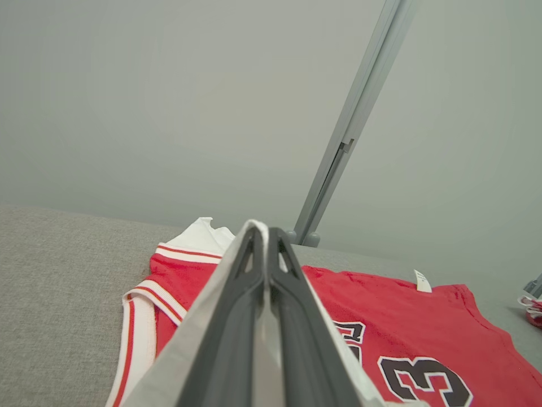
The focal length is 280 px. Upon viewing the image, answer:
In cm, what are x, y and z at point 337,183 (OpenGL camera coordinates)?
(17.1, 4.9, -71.1)

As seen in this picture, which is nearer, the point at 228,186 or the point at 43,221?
the point at 43,221

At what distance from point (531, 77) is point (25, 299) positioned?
3.334ft

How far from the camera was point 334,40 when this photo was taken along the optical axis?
0.551 meters

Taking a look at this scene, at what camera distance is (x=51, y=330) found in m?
0.187

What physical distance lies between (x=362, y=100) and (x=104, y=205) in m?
0.618

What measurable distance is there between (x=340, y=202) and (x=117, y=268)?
1.908 ft

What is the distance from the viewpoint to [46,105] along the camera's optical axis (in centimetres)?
50.5

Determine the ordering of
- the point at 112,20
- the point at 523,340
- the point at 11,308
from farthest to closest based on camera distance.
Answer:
1. the point at 112,20
2. the point at 523,340
3. the point at 11,308

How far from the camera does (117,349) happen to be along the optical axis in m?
0.188

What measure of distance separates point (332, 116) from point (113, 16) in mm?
446

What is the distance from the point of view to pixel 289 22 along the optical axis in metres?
0.522

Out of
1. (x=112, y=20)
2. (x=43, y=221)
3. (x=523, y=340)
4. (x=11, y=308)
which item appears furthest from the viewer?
(x=112, y=20)

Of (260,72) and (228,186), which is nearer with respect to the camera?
(260,72)

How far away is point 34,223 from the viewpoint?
295 millimetres

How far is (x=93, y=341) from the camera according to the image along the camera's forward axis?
18.9 centimetres

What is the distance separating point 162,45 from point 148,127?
0.497ft

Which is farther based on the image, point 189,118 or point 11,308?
point 189,118

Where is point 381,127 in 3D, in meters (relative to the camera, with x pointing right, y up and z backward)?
(0.262, 0.179, -0.659)

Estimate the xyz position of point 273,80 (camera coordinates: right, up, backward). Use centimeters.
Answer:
(0.5, 24.5, -56.4)

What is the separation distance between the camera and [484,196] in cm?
80.2

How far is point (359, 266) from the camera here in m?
0.414

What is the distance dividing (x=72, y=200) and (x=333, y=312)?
1.949ft
